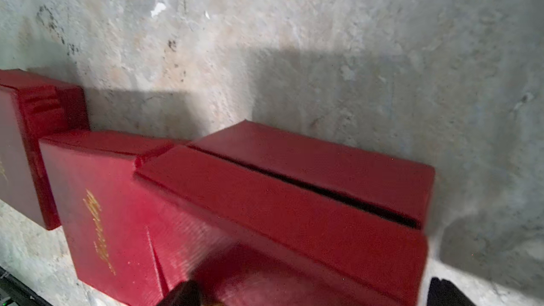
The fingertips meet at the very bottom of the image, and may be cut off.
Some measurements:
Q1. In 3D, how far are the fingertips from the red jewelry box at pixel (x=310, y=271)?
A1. roughly 1.3 inches

